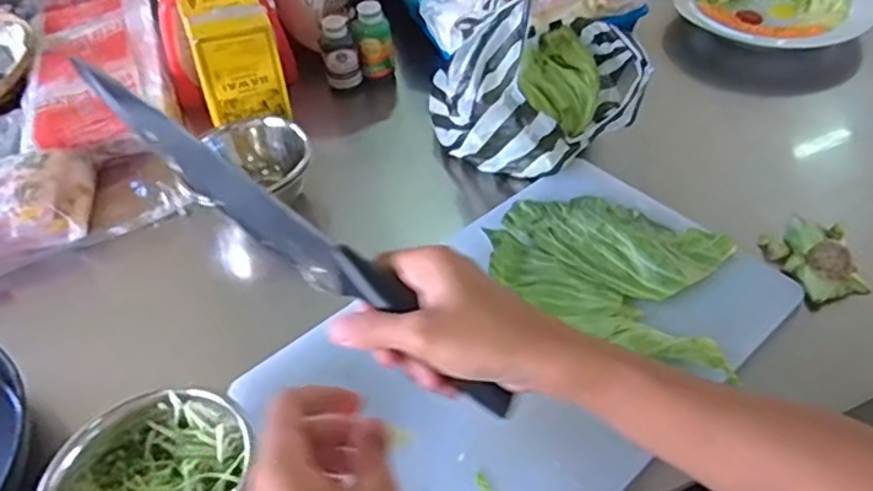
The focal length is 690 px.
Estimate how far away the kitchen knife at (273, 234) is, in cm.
38.4
